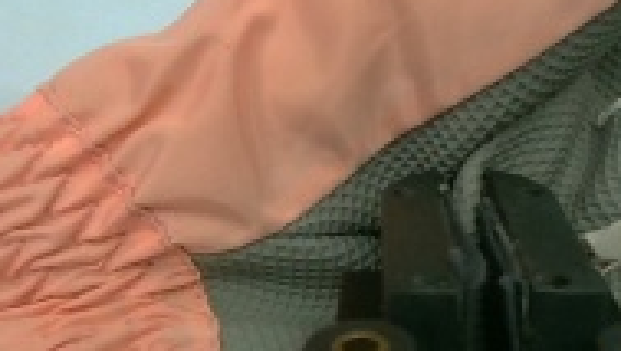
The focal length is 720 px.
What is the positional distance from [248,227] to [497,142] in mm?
40

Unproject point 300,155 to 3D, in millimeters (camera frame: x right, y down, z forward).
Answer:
(-1, -3, 110)

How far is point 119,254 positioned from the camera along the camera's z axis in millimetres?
112

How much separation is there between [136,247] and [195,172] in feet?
0.05

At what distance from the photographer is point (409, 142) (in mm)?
108

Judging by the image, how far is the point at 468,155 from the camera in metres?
0.11

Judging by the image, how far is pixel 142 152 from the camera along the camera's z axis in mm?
112

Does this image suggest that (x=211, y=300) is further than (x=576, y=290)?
Yes

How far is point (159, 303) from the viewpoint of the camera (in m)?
0.11

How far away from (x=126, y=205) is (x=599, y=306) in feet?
0.23

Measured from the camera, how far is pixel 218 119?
4.32 inches

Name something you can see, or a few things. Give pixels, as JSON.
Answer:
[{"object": "palm-up glove", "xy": [363, 129]}]

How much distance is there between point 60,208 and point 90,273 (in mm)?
11

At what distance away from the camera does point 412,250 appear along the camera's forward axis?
3.32 inches

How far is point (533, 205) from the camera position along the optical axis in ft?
0.30

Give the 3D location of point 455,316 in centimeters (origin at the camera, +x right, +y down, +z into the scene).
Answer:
(1.6, 1.5, 7.6)
